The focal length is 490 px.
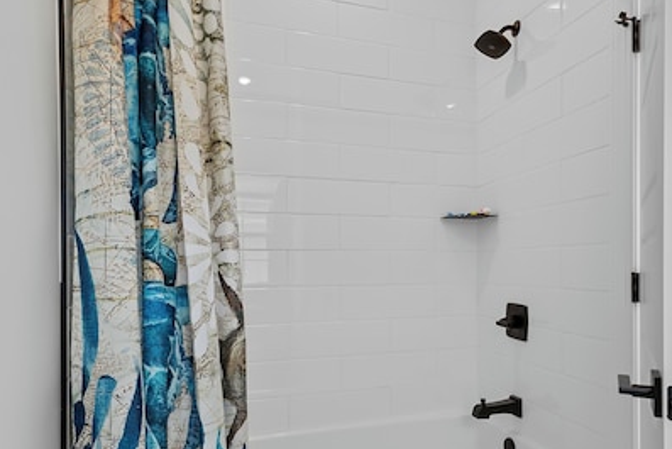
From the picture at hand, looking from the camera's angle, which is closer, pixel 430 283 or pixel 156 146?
pixel 156 146

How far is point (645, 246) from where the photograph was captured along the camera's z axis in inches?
44.6

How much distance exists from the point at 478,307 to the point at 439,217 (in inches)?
18.0

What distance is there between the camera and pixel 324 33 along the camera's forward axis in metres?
2.17

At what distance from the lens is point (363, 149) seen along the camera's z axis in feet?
7.15

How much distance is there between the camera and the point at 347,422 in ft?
6.66

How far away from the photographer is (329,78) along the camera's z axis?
217 centimetres

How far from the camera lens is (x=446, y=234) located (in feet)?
7.34

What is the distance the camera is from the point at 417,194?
2.22 m

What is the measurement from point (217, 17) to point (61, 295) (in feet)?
2.23

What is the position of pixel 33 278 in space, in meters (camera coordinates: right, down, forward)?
(-0.53, 0.10, 0.94)

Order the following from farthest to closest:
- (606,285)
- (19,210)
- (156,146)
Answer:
(606,285), (156,146), (19,210)

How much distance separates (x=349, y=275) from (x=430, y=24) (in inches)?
46.9

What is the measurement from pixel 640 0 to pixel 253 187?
145 centimetres

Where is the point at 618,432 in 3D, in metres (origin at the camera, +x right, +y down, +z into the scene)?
(0.85, 0.62, 1.34)

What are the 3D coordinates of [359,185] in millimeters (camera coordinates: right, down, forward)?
(112, -161, 2164)

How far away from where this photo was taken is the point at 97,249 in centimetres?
98

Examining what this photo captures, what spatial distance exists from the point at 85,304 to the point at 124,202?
0.67ft

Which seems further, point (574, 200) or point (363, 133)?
point (363, 133)

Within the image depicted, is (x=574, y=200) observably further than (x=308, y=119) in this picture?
No

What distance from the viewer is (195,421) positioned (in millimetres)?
1007

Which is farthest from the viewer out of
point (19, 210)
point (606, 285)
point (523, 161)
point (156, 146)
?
point (523, 161)

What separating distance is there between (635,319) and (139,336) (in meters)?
1.28
